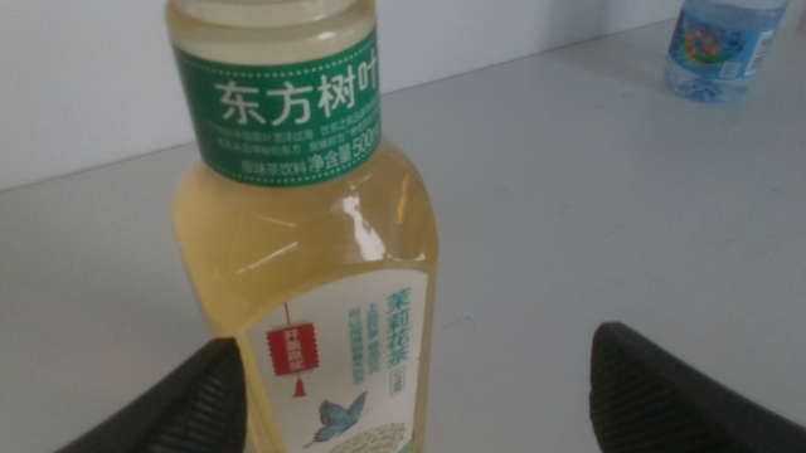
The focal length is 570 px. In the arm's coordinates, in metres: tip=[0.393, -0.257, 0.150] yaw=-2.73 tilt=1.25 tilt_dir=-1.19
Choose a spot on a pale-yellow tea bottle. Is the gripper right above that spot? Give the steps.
Pale-yellow tea bottle: pixel (306, 227)
Where the gripper would land: below the picture
Gap right in the picture ≈ -0.028 m
Gap up in the picture ≈ 0.040 m
Picture right, in the arm's axes = (cos(yaw), sin(yaw)) = (cos(-2.73), sin(-2.73)) = (-0.916, -0.400)
Picture up, in the arm's axes = (-sin(yaw), cos(yaw)) = (0.400, -0.916)
Move = gap right × picture right + gap up × picture up = -0.028 × (-0.916, -0.400) + 0.040 × (0.400, -0.916) = (0.042, -0.025) m
Goal = tip + move = (0.393, -0.257) + (0.042, -0.025) = (0.435, -0.282) m
Distance to move = √(0.042² + (-0.025)²) = 0.049 m
Lined up (within 0.02 m)? 0.049 ≥ 0.02, so no
